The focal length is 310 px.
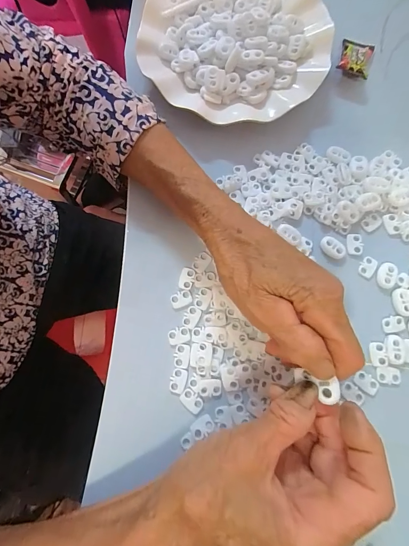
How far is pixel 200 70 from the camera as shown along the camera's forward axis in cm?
26.7

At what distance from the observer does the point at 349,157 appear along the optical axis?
0.959 feet

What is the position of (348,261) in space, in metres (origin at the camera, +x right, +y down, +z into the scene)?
(0.123, -0.014, 0.286)

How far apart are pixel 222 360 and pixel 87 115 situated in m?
0.230

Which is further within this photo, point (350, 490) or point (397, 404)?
point (397, 404)

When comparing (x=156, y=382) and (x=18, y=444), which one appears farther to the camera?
(x=18, y=444)

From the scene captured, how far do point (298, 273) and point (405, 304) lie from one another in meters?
0.143

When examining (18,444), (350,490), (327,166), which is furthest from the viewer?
(18,444)

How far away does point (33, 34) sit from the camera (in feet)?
0.668

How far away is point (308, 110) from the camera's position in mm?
282

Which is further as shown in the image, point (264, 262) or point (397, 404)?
point (397, 404)

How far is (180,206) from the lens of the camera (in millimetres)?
231

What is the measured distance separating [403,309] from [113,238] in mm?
374

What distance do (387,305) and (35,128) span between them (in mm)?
375

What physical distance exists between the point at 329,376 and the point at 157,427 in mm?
135

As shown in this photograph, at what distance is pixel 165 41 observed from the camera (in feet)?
0.883

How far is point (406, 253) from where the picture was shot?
294 mm

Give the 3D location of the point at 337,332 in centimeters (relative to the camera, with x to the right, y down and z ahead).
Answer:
(7.5, 3.2, 19.6)

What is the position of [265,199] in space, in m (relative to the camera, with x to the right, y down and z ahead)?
(0.054, -0.069, 0.280)

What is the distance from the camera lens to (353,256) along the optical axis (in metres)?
0.288

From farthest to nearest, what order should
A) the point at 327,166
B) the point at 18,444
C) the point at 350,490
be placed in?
the point at 18,444 > the point at 327,166 > the point at 350,490

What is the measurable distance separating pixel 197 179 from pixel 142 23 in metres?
0.188

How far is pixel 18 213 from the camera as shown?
360mm
